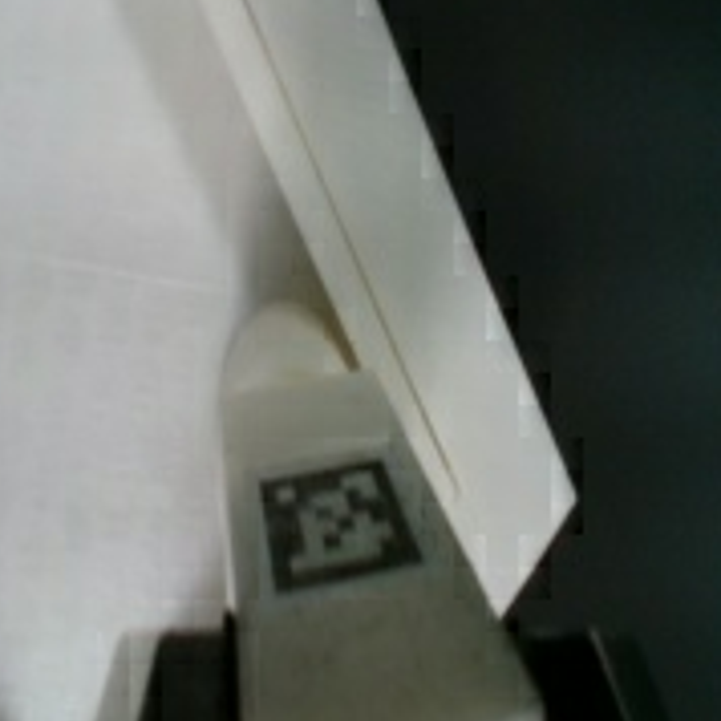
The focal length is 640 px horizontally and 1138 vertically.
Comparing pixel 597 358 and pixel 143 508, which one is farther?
pixel 597 358

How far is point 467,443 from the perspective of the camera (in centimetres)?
14.0

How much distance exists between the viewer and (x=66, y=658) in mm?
152

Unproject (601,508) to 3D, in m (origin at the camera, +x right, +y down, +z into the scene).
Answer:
(0.066, 0.023, 0.180)

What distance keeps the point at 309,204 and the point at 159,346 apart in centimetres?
4.5

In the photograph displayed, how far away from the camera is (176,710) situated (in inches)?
2.83

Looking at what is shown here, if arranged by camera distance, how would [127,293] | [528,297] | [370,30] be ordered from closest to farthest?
[370,30] → [127,293] → [528,297]

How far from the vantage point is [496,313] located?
137 mm

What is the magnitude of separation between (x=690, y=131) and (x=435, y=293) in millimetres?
84

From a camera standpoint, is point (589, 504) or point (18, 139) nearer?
point (18, 139)

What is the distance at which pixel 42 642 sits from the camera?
0.493 feet

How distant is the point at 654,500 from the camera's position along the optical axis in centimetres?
18.3

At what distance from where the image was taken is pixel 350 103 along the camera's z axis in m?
0.125

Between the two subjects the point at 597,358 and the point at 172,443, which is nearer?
the point at 172,443

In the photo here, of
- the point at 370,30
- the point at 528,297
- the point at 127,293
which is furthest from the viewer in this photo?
the point at 528,297

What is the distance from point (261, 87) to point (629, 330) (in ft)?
0.357

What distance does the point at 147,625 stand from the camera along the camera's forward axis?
0.155 metres

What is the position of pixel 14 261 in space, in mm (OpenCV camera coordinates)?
(-76, -12, 138)

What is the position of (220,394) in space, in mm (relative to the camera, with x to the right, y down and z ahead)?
(-33, 5, 150)

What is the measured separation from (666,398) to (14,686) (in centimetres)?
17.3

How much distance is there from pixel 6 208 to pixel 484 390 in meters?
0.106

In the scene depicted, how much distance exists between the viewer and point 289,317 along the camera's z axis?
0.472ft

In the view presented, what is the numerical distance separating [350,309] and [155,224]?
0.048 m
